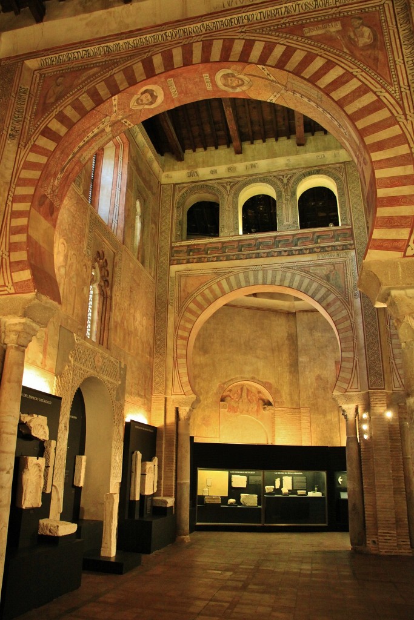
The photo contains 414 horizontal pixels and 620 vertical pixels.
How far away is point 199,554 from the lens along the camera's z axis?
909 cm

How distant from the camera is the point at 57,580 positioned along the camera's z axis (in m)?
5.82

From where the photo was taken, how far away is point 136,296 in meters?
11.0

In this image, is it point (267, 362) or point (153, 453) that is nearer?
point (153, 453)

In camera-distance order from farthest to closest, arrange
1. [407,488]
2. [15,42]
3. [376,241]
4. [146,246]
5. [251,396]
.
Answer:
[251,396] > [146,246] > [407,488] > [15,42] > [376,241]

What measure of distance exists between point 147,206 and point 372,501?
827cm

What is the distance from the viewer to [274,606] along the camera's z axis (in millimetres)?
5773

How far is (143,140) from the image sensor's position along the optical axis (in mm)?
11883

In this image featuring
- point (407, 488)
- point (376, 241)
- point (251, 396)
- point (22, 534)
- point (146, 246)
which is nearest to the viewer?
point (376, 241)

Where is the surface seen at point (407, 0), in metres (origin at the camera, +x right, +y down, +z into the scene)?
(2.28, -3.53, 5.63)

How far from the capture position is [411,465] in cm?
475

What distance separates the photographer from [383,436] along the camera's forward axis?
987cm

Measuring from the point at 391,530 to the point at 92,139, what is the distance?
866cm

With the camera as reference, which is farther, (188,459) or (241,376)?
(241,376)

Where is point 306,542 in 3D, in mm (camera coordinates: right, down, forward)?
(2200, 5157, 10922)

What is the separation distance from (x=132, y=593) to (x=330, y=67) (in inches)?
264

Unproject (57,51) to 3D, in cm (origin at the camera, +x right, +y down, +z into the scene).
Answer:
(-198, -344, 655)

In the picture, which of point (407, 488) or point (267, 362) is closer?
point (407, 488)

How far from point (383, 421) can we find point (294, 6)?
756 centimetres

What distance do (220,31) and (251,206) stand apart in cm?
1072

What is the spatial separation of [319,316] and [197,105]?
25.7 ft

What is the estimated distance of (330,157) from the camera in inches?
486

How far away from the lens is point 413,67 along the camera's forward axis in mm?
5305
